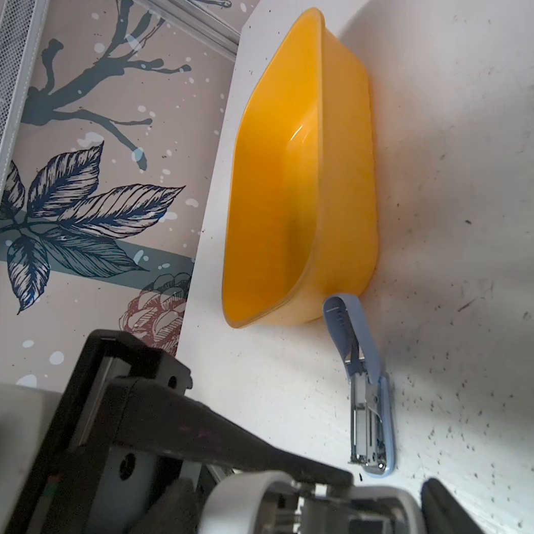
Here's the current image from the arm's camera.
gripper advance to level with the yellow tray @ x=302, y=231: 28 centimetres.
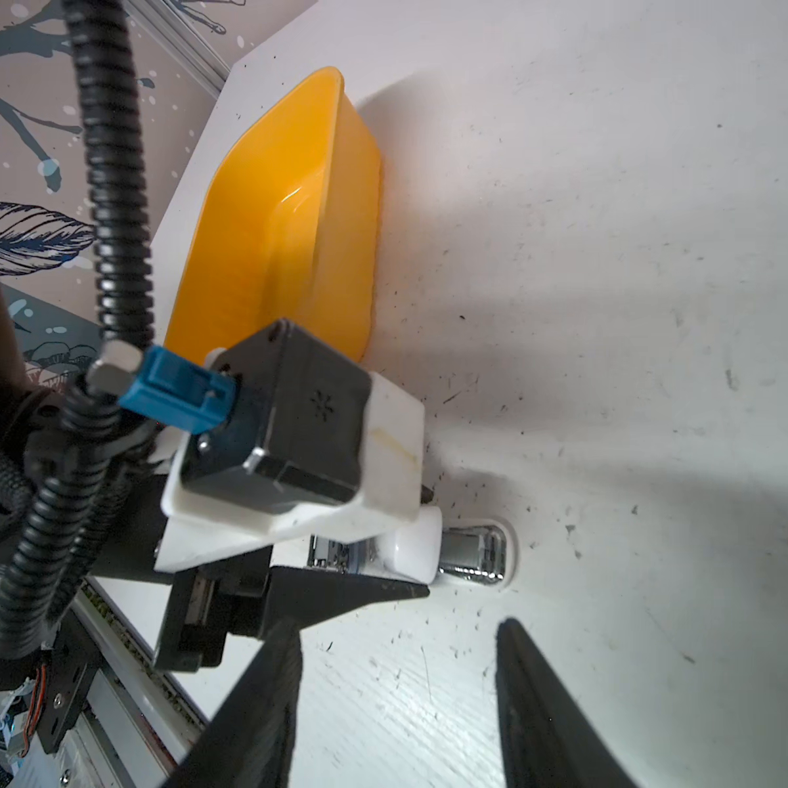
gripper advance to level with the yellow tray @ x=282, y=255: 35 centimetres.
